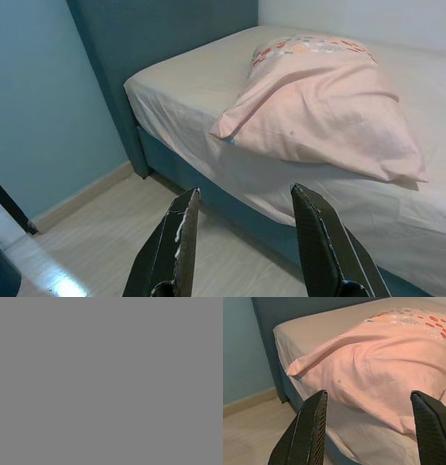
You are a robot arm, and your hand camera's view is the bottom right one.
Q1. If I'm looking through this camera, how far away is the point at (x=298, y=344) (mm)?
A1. ~925 mm.

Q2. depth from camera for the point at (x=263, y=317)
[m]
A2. ~1.114 m.

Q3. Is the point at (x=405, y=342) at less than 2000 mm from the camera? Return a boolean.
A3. True

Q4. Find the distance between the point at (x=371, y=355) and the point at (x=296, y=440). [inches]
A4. ~21.0 in.

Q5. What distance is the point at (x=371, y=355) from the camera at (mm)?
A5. ~598 mm.

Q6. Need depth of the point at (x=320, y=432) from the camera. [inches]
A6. ~3.6 in.

